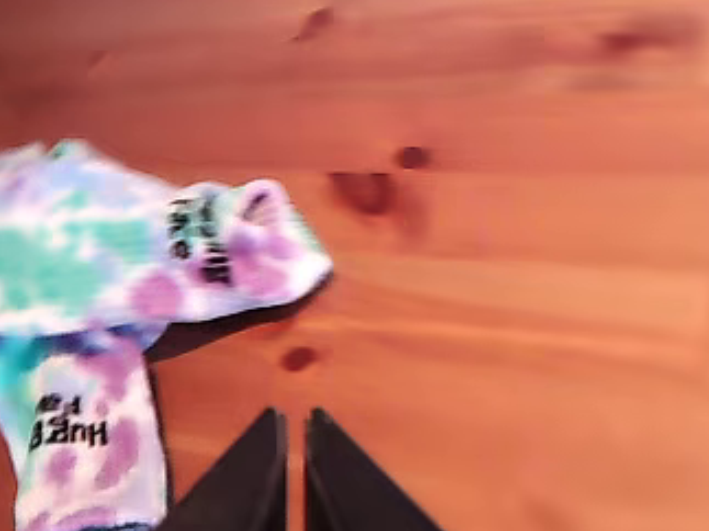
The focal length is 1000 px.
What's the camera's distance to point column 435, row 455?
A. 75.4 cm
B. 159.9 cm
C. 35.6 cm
C. 35.6 cm
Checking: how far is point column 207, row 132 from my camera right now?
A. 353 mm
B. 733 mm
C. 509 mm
C. 509 mm
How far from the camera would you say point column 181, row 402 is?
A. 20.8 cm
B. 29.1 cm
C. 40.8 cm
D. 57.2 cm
C. 40.8 cm
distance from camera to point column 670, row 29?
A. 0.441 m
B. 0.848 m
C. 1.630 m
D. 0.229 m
A. 0.441 m
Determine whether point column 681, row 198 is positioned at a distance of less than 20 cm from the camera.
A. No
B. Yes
A. No
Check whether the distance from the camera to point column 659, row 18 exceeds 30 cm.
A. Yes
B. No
A. Yes
